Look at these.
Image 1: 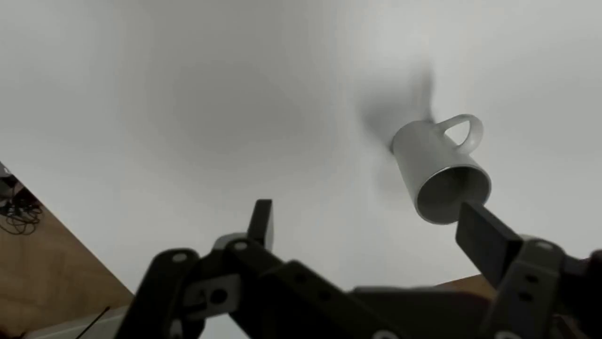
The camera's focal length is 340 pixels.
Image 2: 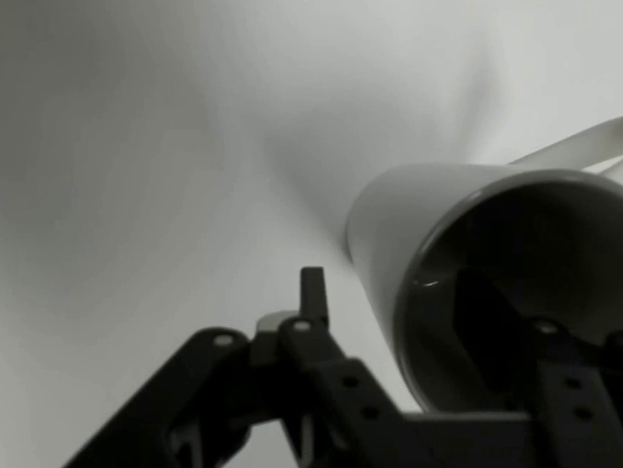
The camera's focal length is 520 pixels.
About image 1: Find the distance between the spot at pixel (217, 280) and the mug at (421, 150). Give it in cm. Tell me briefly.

33.5 cm

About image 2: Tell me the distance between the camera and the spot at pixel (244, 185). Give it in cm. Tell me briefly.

I'd estimate 25.2 cm.

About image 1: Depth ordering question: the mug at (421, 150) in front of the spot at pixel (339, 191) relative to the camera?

Yes

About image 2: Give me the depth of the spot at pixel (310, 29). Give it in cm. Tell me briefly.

Close to 23.9 cm.

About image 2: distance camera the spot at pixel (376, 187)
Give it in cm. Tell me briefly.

Depth: 23.8 cm.

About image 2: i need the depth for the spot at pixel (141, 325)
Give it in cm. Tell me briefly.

26.3 cm or so.

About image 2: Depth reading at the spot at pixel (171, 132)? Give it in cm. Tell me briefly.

It's about 24.3 cm away.

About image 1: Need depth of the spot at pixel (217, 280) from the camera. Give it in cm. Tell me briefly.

Estimated at 11.2 cm.

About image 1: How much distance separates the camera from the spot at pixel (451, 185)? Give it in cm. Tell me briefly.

The depth is 42.7 cm.

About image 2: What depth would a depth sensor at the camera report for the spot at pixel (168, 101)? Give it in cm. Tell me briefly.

24.0 cm.

